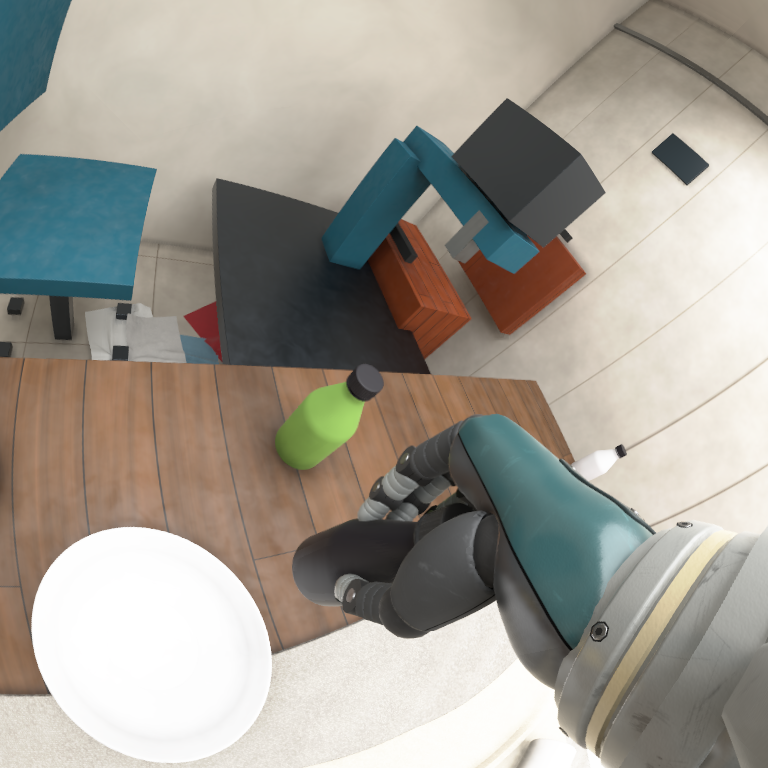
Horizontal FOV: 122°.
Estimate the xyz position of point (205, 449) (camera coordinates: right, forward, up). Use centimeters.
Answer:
(-21.5, 39.3, -7.9)

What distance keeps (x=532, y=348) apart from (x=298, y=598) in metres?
1.294

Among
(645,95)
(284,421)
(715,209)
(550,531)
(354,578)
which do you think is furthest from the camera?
(645,95)

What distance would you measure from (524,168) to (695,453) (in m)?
1.040

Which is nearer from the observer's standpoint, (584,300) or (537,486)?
(537,486)

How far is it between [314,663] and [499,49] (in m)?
1.924

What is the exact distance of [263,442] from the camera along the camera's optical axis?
44.8 cm

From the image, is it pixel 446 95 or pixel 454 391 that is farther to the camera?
pixel 446 95

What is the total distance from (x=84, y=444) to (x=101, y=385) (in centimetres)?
7.9

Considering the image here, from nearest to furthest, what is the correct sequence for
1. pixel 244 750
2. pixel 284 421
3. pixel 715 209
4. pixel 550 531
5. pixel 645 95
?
pixel 550 531 < pixel 244 750 < pixel 284 421 < pixel 715 209 < pixel 645 95

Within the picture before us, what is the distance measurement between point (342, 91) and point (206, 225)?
0.833m

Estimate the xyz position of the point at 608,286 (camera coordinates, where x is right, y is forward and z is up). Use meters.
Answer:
(0.830, 1.122, 0.360)

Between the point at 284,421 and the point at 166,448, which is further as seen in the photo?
the point at 284,421

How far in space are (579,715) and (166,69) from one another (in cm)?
151.8

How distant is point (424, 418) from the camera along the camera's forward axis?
668 mm

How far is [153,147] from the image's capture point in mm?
960

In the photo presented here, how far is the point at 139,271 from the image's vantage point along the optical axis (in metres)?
1.227

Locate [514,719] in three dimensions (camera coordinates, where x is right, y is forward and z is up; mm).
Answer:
(216, 385, -556)

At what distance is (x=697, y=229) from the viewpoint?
0.834 meters

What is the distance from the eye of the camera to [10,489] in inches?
8.50

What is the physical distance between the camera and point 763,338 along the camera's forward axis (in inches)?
26.98

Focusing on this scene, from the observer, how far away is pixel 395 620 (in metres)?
0.103

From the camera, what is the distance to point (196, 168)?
1.130 m
